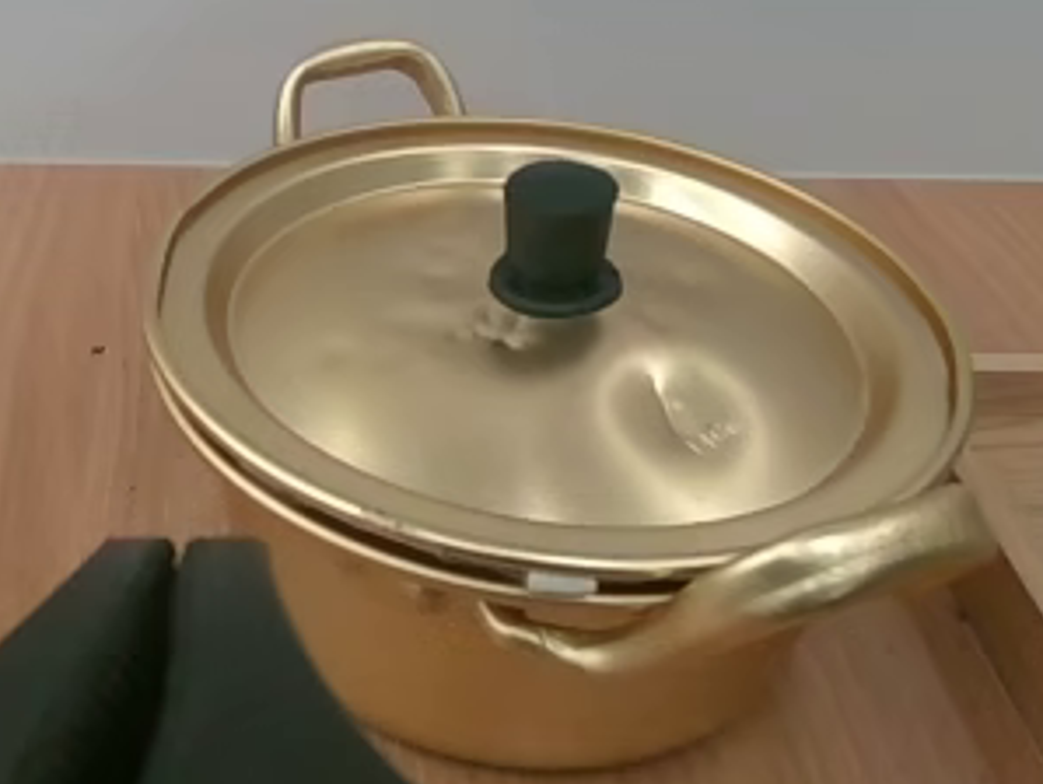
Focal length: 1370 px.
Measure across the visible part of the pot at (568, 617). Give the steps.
True span ≈ 18.7 cm
Edge pixels: (365, 46), (757, 700)
Span in the image = sqrt((757 - 365)^2 + (700 - 46)^2) = 762 px
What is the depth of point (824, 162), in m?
0.502
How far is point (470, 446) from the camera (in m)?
0.251
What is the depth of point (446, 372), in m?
0.266
